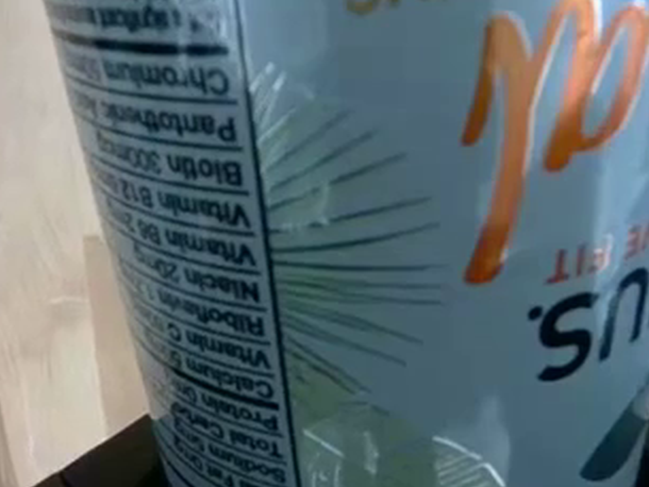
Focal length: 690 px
Measured in 3D, the distance from the spot at x=390, y=360 to the spot at x=341, y=337 is 0.004 meters.
The spot at x=286, y=126 is at a depth of 0.050 meters.
The nearer to the camera, of the spot at x=45, y=141 and the spot at x=181, y=20, is the spot at x=181, y=20.
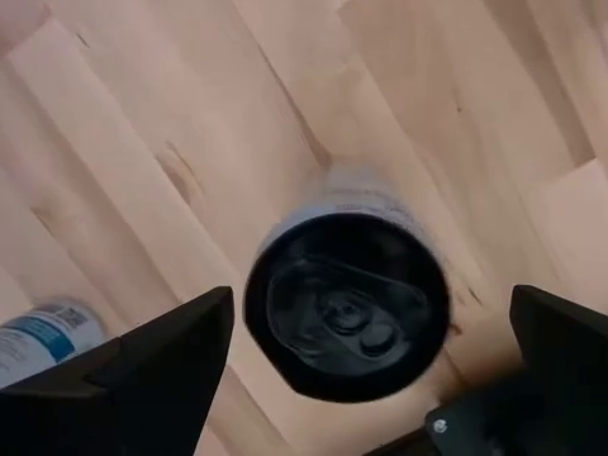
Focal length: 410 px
Measured in 3D, the distance from the spot at x=240, y=200 to the spot at x=167, y=46 is 0.097 meters.
The spot at x=186, y=240 is at a depth of 0.271 meters.
The nearer to the camera, of the spot at x=82, y=376 and the spot at x=240, y=200, is the spot at x=82, y=376.
